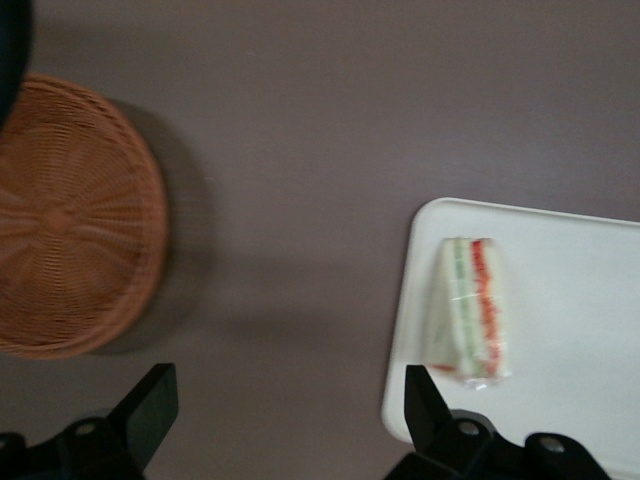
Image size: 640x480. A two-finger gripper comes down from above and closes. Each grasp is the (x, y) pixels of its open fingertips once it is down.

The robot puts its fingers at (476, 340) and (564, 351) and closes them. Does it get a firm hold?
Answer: No

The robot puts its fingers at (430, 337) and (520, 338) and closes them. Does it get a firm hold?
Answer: Yes

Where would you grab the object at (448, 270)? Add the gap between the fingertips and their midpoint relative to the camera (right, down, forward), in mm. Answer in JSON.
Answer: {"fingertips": [[428, 338], [523, 337]], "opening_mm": 80, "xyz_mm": [132, 80, 334]}

